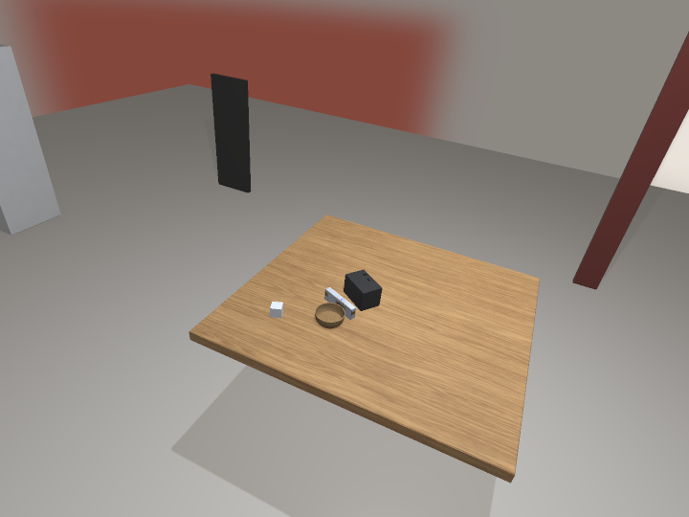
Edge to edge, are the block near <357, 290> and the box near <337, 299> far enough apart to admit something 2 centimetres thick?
Yes
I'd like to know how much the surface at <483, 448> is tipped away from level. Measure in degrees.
0
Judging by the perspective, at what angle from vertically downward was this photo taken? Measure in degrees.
57
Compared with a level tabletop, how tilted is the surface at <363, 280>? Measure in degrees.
2
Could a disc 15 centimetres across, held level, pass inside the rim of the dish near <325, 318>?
No
